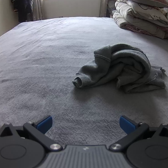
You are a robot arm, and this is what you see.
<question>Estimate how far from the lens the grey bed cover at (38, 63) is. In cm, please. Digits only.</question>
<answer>35.9</answer>
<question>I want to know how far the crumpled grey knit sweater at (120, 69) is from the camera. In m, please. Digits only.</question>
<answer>0.271</answer>
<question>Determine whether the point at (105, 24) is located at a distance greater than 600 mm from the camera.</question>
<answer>yes</answer>
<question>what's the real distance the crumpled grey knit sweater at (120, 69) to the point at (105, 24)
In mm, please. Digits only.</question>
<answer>818</answer>
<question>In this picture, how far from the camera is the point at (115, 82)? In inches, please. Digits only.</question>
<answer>11.2</answer>
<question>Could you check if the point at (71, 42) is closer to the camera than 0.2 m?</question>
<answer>no</answer>
